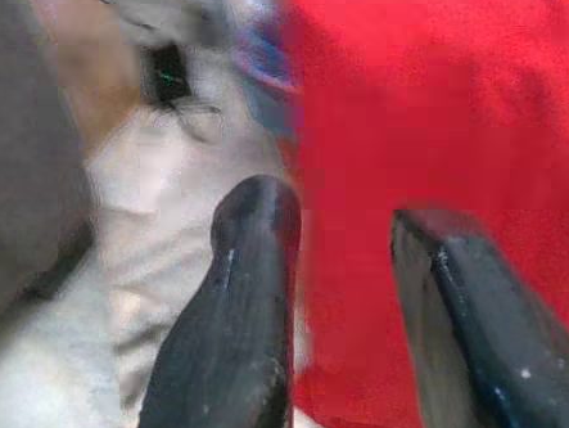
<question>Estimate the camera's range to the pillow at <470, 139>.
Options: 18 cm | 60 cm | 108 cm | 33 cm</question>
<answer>33 cm</answer>
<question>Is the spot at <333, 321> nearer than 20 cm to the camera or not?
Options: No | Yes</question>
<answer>No</answer>
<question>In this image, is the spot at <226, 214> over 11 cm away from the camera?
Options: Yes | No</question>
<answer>No</answer>
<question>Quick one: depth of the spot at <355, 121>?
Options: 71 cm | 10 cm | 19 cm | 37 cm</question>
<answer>37 cm</answer>
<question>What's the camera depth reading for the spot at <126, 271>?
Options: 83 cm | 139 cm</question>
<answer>83 cm</answer>
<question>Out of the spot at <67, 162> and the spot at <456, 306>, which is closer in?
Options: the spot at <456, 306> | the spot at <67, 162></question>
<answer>the spot at <456, 306></answer>
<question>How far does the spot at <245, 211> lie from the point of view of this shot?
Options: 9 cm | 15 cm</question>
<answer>9 cm</answer>
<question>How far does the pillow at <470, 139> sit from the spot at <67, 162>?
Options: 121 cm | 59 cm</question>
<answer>59 cm</answer>
